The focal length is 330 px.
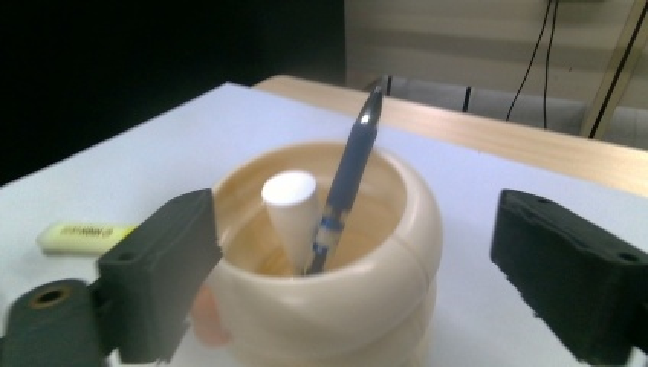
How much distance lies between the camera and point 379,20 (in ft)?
4.792

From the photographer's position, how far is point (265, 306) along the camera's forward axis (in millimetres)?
98

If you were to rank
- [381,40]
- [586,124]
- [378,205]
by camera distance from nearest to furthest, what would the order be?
[378,205] → [586,124] → [381,40]

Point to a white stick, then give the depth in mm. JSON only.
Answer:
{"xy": [294, 210], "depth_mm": 138}

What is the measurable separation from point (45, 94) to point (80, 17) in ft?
0.511

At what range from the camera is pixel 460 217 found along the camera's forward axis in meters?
0.238

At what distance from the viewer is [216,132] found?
399 millimetres

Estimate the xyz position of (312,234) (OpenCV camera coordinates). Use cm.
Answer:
(-0.5, 2.3, 14.8)

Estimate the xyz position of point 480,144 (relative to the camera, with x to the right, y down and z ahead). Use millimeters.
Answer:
(164, -40, 346)

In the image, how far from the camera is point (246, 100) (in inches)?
18.27

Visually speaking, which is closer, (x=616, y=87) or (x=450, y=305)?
(x=450, y=305)

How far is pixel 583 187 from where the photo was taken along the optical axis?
24.7 centimetres

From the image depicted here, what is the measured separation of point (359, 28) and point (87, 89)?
121.7 cm

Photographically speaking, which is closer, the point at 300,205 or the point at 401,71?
the point at 300,205

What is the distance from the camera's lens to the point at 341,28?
4.036 feet

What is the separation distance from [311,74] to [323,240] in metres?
1.114

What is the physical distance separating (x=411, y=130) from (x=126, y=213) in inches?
12.01

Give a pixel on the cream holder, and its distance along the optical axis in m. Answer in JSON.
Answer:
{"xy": [336, 305], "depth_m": 0.097}

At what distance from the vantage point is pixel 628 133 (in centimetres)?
136.6
